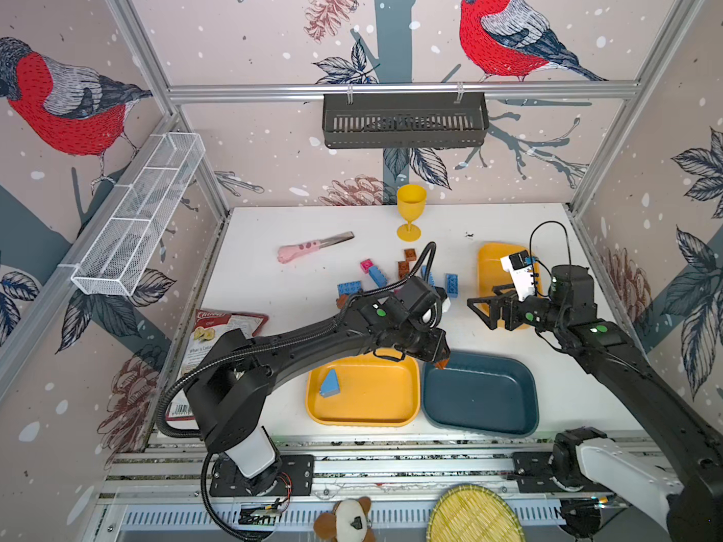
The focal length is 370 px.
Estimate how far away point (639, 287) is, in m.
0.98
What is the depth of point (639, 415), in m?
0.50
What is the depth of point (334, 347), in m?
0.53
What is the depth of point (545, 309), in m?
0.68
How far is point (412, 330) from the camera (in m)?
0.68
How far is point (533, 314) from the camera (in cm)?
69.2
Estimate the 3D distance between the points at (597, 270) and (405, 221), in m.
0.60
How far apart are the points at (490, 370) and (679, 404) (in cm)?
43.6
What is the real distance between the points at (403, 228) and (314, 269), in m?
0.31
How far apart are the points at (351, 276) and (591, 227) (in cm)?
82.0
